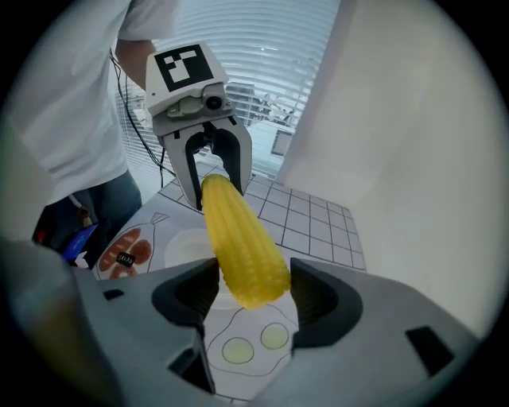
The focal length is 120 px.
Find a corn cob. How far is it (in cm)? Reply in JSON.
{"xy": [255, 270], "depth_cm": 7.1}
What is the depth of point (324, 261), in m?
0.232
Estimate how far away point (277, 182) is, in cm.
39.8
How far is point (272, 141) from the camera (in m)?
0.360
